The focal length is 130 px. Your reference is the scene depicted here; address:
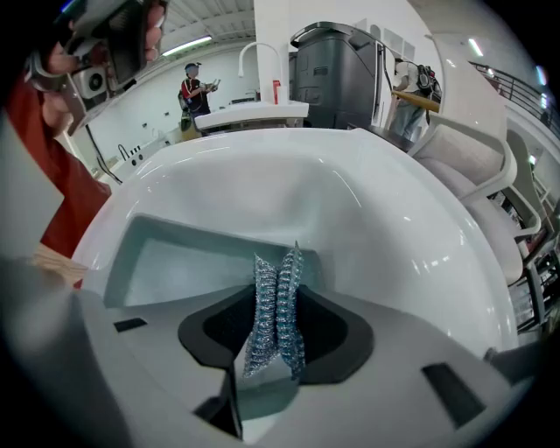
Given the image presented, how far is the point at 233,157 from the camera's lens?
15.1 cm

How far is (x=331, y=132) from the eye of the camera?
19.5cm

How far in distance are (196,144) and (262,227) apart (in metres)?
0.17

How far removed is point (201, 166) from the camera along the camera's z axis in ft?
0.49

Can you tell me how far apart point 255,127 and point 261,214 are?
0.53m

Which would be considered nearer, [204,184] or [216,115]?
[204,184]

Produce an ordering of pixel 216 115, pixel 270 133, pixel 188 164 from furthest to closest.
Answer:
pixel 216 115 > pixel 270 133 > pixel 188 164

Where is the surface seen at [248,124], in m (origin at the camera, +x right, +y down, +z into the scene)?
(-0.139, -0.424, 0.485)

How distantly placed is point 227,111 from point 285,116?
0.792 ft

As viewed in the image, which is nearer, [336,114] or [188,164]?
[188,164]

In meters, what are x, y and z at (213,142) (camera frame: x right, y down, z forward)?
(-0.103, -0.126, 0.175)

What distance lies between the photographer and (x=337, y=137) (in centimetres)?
18.1

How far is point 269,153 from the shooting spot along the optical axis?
0.15 meters

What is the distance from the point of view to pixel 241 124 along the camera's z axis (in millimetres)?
480

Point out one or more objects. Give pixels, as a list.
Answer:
- silvery scrubber (270, 309)
- pan (174, 258)

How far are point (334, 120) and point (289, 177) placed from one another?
83.5cm

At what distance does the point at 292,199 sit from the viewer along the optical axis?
17.9cm

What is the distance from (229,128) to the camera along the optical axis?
0.48m
